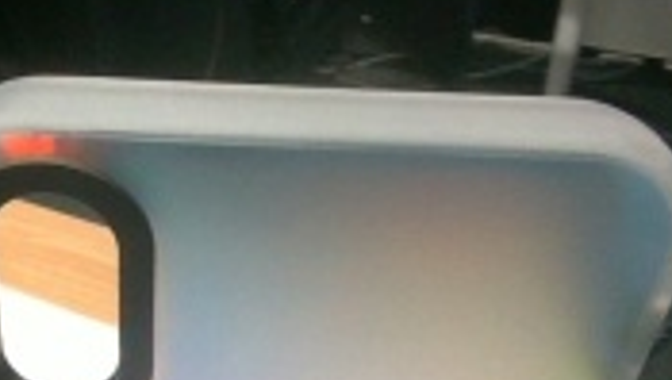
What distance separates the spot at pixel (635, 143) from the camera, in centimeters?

7.6 centimeters

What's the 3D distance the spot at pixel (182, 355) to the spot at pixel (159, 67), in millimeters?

1594 millimeters

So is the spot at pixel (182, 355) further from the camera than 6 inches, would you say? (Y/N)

N

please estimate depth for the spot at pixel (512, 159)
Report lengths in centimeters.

7.4 centimeters

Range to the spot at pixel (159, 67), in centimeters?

161.6 centimeters

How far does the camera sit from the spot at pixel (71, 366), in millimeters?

427 millimeters

